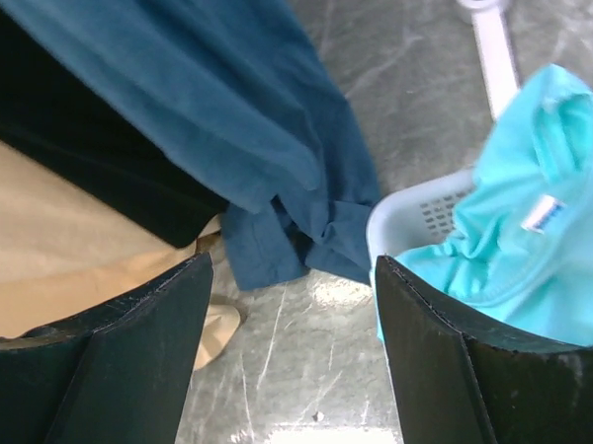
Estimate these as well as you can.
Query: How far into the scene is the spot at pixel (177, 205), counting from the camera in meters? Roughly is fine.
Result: roughly 0.41 m
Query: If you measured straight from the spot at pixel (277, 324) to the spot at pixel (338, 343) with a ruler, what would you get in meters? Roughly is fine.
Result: roughly 0.08 m
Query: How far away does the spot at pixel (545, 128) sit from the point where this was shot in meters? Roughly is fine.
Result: roughly 0.27 m
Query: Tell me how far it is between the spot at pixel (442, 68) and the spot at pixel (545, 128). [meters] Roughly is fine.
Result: roughly 0.22 m
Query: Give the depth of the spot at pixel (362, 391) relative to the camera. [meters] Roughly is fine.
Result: roughly 0.41 m
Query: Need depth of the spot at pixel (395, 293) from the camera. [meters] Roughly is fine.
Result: roughly 0.11 m
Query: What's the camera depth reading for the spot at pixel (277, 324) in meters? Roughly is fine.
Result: roughly 0.47 m
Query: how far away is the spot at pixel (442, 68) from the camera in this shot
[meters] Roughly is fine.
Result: roughly 0.46 m
